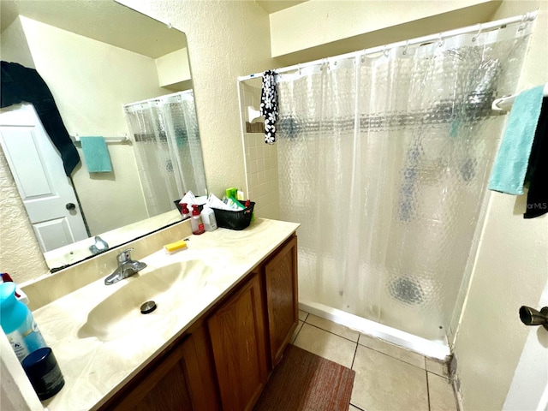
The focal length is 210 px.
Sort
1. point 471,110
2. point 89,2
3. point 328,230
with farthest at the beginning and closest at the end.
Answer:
point 328,230 > point 471,110 > point 89,2

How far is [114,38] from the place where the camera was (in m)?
0.88

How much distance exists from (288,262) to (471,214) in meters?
1.02

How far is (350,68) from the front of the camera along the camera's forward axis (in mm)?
1178

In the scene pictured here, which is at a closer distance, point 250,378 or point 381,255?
point 250,378

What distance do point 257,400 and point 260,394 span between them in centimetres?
3

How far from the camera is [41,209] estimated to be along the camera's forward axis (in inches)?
28.6

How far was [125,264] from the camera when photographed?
876mm

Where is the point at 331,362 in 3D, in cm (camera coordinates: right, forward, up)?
(37, 136, -102)

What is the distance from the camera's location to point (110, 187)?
35.9 inches

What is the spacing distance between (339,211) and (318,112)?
0.67m

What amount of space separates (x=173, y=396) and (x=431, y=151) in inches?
59.3

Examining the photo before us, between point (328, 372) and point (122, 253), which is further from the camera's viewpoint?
point (328, 372)

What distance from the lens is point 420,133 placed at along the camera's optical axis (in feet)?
3.69

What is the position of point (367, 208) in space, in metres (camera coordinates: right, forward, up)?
(0.61, 1.37, -0.02)

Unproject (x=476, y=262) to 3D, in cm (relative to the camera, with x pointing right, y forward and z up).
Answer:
(110, 114, -31)

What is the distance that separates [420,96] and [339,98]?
41 cm

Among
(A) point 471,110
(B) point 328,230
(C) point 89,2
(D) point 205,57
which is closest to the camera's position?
(C) point 89,2

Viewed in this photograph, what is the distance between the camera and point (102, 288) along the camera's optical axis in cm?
80

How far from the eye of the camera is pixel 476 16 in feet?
4.00

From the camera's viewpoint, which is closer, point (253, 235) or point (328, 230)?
point (253, 235)

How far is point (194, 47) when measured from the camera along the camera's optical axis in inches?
45.7

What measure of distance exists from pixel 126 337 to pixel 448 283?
1638mm
